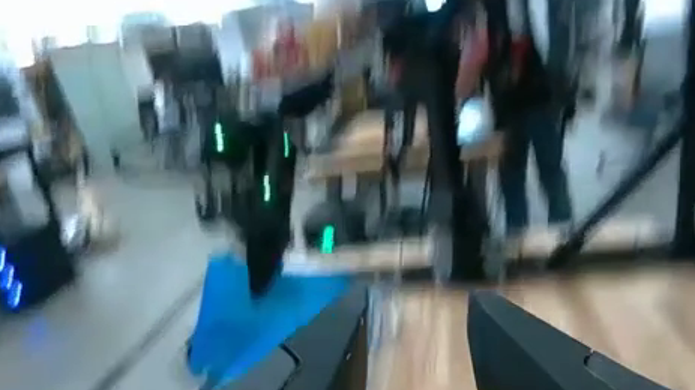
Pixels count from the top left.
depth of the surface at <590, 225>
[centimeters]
82
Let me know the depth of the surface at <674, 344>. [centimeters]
58
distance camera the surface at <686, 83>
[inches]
28
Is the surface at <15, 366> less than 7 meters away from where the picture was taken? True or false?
True
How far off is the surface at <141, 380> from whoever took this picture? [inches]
96
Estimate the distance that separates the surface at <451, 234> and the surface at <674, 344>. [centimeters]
39
